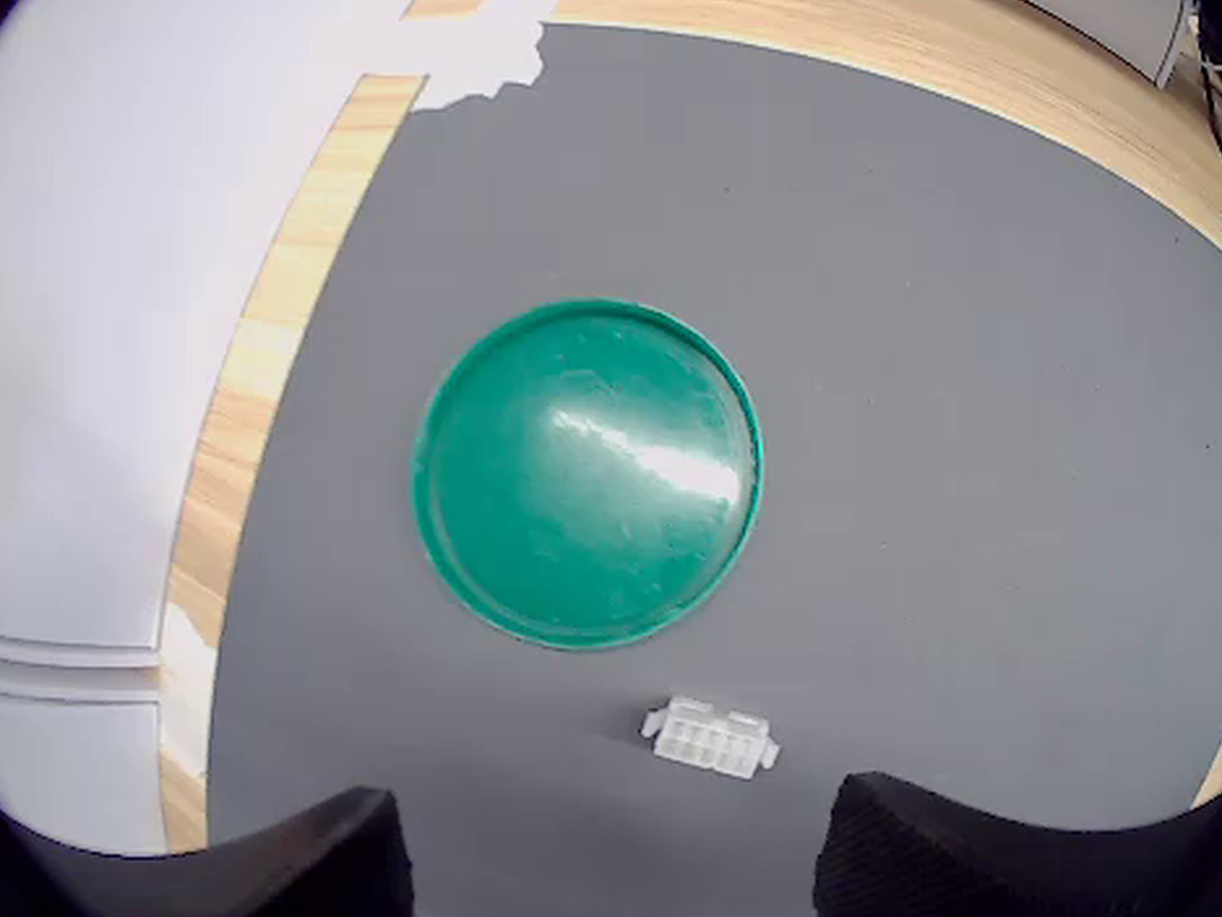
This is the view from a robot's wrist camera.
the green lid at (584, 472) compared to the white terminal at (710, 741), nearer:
white terminal
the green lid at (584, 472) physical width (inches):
3
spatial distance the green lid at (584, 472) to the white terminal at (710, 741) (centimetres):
7
